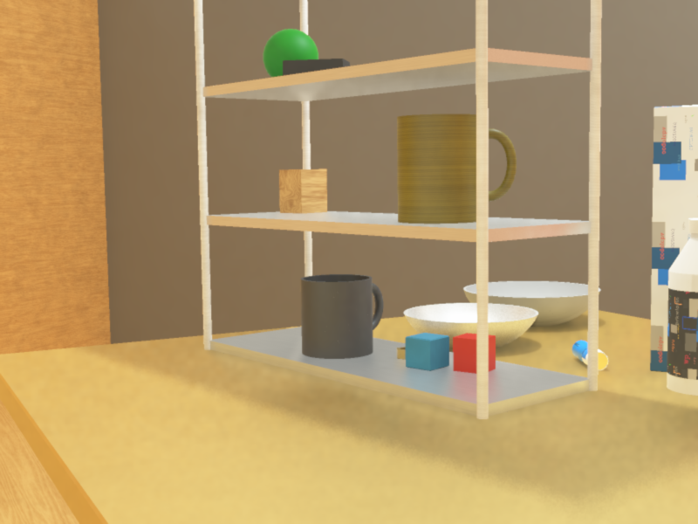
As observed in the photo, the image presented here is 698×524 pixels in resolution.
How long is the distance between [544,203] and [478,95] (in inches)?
134.66

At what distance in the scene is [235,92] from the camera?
111.5 cm

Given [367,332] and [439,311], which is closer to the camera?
[367,332]

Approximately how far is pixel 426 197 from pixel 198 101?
373 mm

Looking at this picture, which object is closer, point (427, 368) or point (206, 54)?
point (427, 368)

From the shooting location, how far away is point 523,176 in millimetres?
4193

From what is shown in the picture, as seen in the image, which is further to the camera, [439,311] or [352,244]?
[352,244]

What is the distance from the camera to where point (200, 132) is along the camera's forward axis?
1.172 m

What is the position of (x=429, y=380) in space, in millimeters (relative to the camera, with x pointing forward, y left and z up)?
(954, -80, -117)

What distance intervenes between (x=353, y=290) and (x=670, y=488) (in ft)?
1.564

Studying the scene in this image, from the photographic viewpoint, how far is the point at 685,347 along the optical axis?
0.925m

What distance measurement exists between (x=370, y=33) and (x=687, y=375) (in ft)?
12.275

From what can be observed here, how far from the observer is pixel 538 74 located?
0.953 metres

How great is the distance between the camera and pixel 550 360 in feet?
3.612

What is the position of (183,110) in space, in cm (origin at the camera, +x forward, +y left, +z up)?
(501.4, 85.7, 78.4)

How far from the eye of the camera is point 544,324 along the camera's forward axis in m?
1.322

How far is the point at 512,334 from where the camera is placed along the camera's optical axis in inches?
45.22
